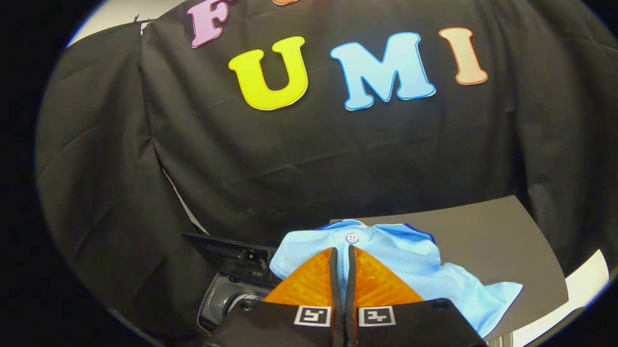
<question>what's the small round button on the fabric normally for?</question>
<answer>Fastening clothing.</answer>
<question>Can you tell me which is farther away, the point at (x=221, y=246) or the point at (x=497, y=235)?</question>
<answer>the point at (x=221, y=246)</answer>
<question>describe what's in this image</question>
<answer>A gripper with orange fingers is in front of a crumpled light blue garment on a dark surface, with a black cloth backdrop and colorful letters behind it.</answer>
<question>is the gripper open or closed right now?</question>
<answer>It looks closed or very nearly closed.</answer>
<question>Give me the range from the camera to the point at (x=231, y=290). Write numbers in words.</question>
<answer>fifty-one centimetres</answer>
